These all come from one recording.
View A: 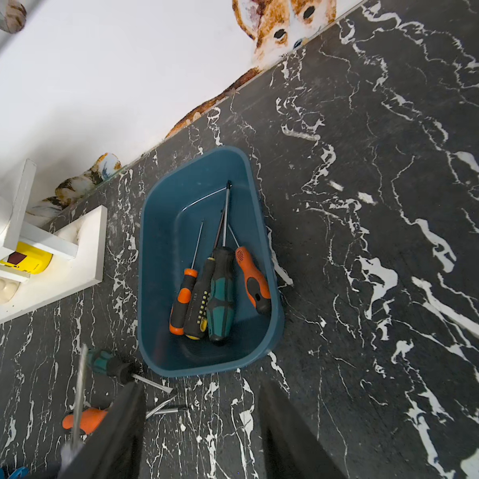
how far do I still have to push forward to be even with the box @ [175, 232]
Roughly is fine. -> 317 mm
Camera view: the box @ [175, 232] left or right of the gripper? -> Left
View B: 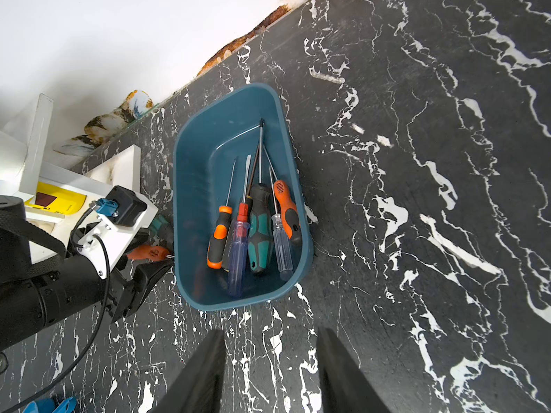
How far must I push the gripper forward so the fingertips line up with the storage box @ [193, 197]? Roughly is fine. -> 246 mm
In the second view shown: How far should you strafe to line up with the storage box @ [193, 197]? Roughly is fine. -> 116 mm to the left
